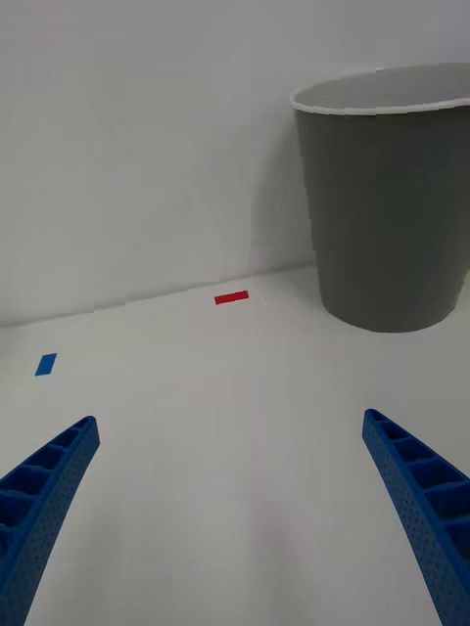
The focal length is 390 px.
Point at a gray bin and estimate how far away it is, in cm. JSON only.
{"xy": [386, 201], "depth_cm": 32.1}
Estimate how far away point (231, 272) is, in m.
0.547
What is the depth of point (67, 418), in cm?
39.1
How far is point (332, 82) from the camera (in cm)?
41.4
